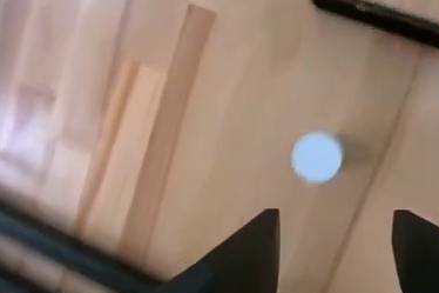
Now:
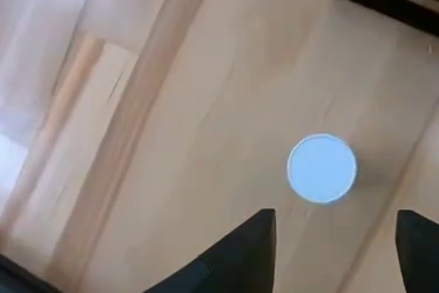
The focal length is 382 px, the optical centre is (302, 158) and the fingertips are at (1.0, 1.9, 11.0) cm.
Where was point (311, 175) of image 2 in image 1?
[308, 165]
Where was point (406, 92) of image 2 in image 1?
[382, 84]
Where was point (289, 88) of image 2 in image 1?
[288, 90]
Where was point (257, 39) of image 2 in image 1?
[259, 51]
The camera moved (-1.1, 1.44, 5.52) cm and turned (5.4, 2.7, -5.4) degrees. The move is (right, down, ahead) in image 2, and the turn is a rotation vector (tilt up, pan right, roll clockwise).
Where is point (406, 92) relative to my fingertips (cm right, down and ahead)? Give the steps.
In image 1: (382, 84)
Lens distortion: small
With the camera's turn undone = (382, 84) rotated by (-5.4, -2.7, 5.4) degrees = (367, 128)
Parallax in x = 367 - 406 = -39 px
Pixels from centre = 367 - 302 = 65 px
Depth = (focal length * move right - pixels from centre * move ahead) / parallax = (382 * (-1.1) - 65 * 5.52) / (-39) = (-420.2 - 358.8) / (-39) = -779 / (-39) = 20.0 cm
Right of the camera = (x - centre x) * depth / focal length = (406 - 302) * 20.0 / 382 = 5.4 cm
Down from the camera = (y - centre y) * depth / focal length = (92 - 158) * 20.0 / 382 = -3.5 cm
From the fingertips = (right, down, depth) - fingertips = (5.4, -3.5, 20.0) - (1.0, 1.9, 11.0) = (4.4, -5.4, 9.0) cm
Between the fingers? no
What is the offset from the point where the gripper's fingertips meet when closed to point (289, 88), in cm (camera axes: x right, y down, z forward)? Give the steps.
In image 1: (288, 90)
Lens distortion: small
With the camera's turn undone = (288, 90) rotated by (-5.4, -2.7, 5.4) degrees = (275, 125)
Parallax in y = 125 - 88 = 37 px
Pixels from centre = 125 - 158 = -33 px
Depth = (focal length * move down - pixels from centre * move ahead) / parallax = (382 * 1.44 - (-33) * 5.52) / 37 = (550.08 - (-182.16)) / 37 = 732.24 / 37 = 19.8 cm
Right of the camera = (x - centre x) * depth / focal length = (289 - 302) * 19.8 / 382 = -0.7 cm
Down from the camera = (y - centre y) * depth / focal length = (88 - 158) * 19.8 / 382 = -3.6 cm
From the fingertips = (right, down, depth) - fingertips = (-0.7, -3.6, 19.8) - (1.0, 1.9, 11.0) = (-1.7, -5.5, 8.8) cm
Between the fingers? no
